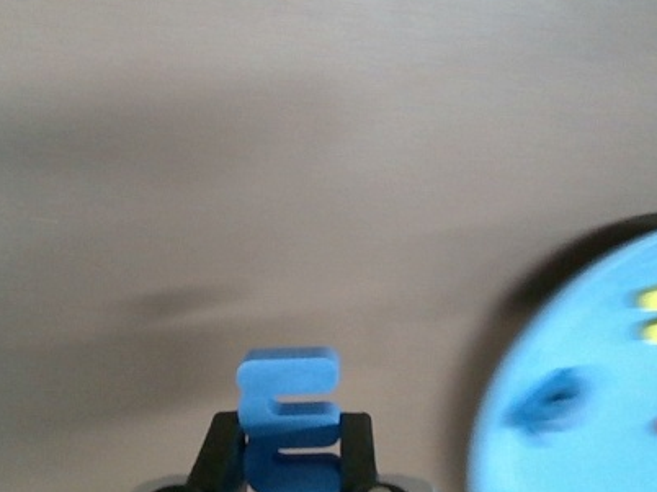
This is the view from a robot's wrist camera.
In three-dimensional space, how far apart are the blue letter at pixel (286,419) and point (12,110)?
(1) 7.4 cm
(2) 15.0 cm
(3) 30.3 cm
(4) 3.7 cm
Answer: 2
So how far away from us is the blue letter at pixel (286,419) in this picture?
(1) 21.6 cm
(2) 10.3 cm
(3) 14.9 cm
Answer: 3
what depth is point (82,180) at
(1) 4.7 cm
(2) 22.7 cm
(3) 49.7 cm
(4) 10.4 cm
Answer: 2
